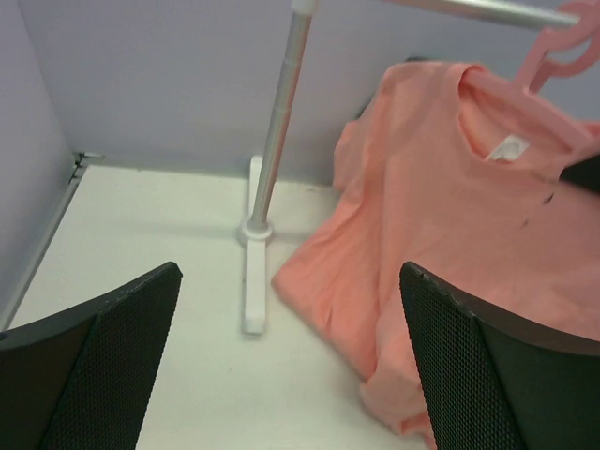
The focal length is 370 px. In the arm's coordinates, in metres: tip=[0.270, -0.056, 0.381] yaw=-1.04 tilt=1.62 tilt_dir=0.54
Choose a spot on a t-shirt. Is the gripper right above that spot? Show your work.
T-shirt: pixel (446, 180)
Spot straight below the gripper: below the picture
Offset right in the picture ≈ 0.199 m
Offset up in the picture ≈ 0.253 m
Picture right, in the arm's axes = (cos(yaw), sin(yaw)) = (cos(-1.04), sin(-1.04)) = (0.506, -0.862)
Picture up, in the arm's axes = (-sin(yaw), cos(yaw)) = (0.862, 0.506)
Move = offset right · picture right + offset up · picture up = 0.199 · (0.506, -0.862) + 0.253 · (0.862, 0.506) = (0.319, -0.044) m
Goal = tip + move = (0.270, -0.056) + (0.319, -0.044) = (0.589, -0.100) m
Length of the move = √(0.319² + (-0.044)²) = 0.322 m
Lined up (within 0.02 m)? 0.322 ≥ 0.02, so no
